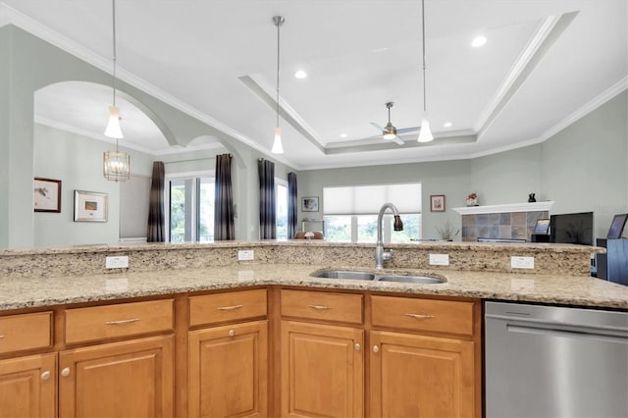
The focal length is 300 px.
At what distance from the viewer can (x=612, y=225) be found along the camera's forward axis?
336 centimetres

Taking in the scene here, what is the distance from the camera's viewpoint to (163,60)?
2799 millimetres

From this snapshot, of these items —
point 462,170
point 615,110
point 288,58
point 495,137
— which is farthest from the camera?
point 462,170

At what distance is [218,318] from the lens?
5.35 feet

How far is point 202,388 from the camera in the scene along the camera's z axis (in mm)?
1587

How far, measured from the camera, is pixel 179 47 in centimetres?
260

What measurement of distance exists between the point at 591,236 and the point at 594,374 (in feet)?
10.3

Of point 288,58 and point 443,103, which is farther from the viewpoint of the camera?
point 443,103

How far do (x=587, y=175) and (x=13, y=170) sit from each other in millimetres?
6014

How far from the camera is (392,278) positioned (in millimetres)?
1982

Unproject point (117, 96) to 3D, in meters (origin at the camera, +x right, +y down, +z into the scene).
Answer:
(-2.18, -1.24, 3.37)

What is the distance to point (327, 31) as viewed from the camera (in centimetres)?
239

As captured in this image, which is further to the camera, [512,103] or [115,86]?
[512,103]

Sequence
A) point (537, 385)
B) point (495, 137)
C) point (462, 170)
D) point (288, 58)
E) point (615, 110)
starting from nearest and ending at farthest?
1. point (537, 385)
2. point (288, 58)
3. point (615, 110)
4. point (495, 137)
5. point (462, 170)

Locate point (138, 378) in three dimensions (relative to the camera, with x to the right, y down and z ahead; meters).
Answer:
(-0.84, 0.81, 1.46)

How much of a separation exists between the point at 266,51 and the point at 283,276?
1.99 metres

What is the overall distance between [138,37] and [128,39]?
0.34 feet

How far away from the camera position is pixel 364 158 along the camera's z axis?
6891 mm

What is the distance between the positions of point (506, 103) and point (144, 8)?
13.2 feet

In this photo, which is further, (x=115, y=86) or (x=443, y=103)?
(x=443, y=103)

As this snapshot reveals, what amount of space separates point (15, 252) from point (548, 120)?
19.8 ft

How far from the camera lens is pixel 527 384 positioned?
4.39ft

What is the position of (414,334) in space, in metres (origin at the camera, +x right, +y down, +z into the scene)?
(0.49, 0.61, 1.49)
